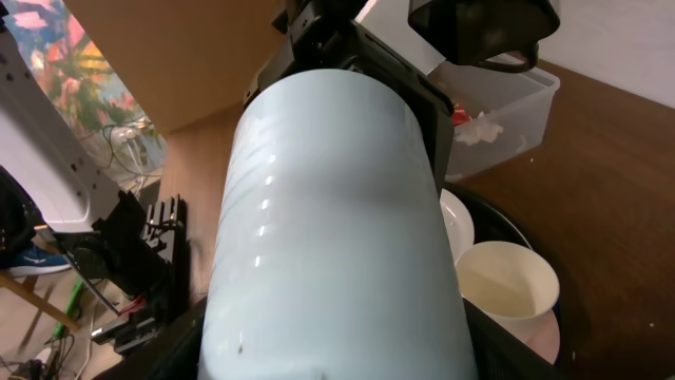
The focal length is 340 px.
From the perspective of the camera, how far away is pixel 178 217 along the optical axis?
594mm

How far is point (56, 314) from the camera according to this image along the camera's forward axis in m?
1.359

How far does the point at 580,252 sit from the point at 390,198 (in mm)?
389

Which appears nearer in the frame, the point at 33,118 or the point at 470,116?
the point at 33,118

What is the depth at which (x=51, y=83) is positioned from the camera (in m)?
1.852

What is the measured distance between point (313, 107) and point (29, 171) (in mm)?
375

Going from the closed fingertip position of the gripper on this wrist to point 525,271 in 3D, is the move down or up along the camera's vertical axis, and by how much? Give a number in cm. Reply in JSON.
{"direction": "down", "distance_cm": 3.4}

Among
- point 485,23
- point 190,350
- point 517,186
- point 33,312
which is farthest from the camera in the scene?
point 33,312

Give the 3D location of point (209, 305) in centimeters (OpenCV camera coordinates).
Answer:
(-2.8, 2.6, 7.7)

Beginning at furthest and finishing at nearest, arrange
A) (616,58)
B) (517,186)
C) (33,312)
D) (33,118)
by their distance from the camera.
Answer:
(33,312) → (616,58) → (517,186) → (33,118)

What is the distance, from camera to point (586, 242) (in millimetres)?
374

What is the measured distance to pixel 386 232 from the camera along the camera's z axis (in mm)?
73

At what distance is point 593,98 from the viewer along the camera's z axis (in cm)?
53.8

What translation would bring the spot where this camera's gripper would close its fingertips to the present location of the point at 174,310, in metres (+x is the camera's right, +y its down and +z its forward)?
(-0.212, 0.126, 0.355)

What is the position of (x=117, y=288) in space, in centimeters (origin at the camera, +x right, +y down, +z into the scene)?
(-30.5, 14.0, 47.7)

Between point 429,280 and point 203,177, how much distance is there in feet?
2.276

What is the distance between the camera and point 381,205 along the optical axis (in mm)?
77

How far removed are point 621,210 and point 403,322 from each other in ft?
1.493

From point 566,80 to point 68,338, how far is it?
183.2cm

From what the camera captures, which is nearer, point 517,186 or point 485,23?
point 485,23

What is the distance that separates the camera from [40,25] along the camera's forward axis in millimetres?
1752

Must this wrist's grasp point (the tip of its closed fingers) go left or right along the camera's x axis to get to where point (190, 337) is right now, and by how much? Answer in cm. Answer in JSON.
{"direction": "left", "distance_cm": 3.0}

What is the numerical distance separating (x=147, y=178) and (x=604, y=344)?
225.1cm

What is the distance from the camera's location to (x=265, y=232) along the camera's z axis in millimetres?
74

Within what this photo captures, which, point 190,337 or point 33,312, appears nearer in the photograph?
point 190,337

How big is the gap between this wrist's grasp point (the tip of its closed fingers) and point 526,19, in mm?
134

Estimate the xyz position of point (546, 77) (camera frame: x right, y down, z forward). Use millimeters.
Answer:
(291, -153, 465)
